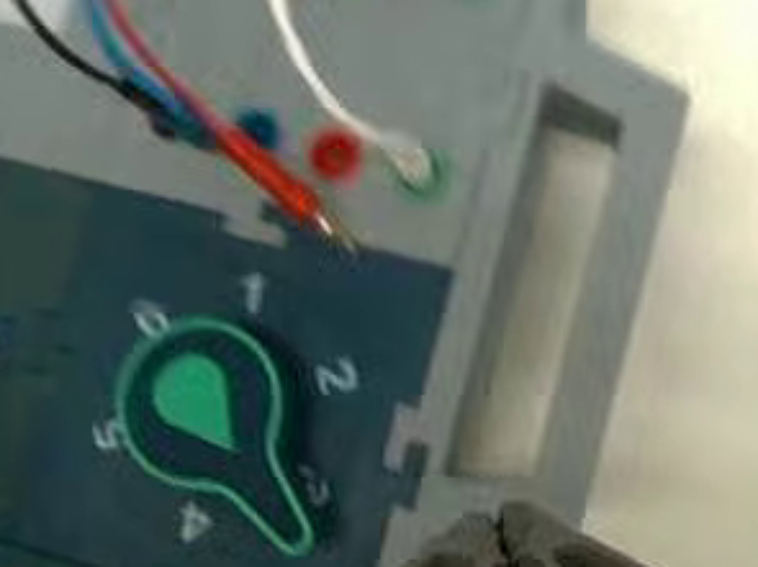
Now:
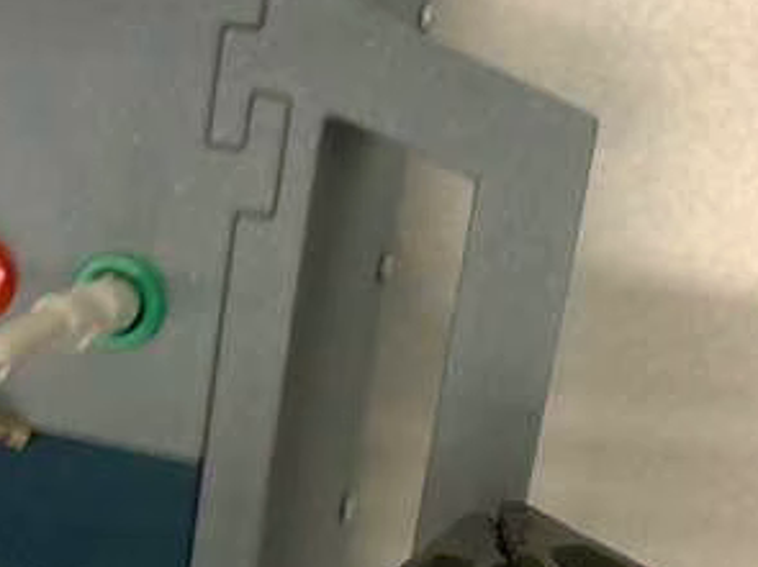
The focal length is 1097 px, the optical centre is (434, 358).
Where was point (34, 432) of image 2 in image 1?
[358, 245]
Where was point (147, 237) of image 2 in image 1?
[440, 143]
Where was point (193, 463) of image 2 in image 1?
[449, 269]
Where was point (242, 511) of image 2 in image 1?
[475, 298]
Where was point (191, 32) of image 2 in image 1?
[479, 36]
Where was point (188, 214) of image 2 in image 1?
[465, 130]
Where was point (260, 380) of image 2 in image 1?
[495, 222]
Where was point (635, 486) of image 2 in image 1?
[684, 406]
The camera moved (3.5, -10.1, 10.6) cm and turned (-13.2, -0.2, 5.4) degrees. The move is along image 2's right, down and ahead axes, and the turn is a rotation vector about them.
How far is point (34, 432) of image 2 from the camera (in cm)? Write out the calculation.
Same point in image 1: (358, 245)
Lens distortion: small
With the camera's turn undone = (358, 245) rotated by (13.2, 0.2, -5.4) degrees = (335, -13)
Disparity in y = -13 - 432 = -445 px
Pixels from centre = -13 - 358 = -371 px
Depth = (focal length × move down - pixels from centre × move ahead) / disparity = (1097 × (-10.1) - (-371) × 10.6) / (-445) = (-11079.7 - (-3932.6)) / (-445) = -7147.1 / (-445) = 16.1 cm
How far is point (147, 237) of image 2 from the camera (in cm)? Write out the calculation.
Same point in image 1: (440, 143)
Lens distortion: small
With the camera's turn undone = (440, 143) rotated by (13.2, 0.2, -5.4) degrees = (410, -136)
Disparity in y = -136 - 237 = -373 px
Pixels from centre = -136 - 358 = -494 px
Depth = (focal length × move down - pixels from centre × move ahead) / disparity = (1097 × (-10.1) - (-494) × 10.6) / (-373) = (-11079.7 - (-5236.4)) / (-373) = -5843.3 / (-373) = 15.7 cm
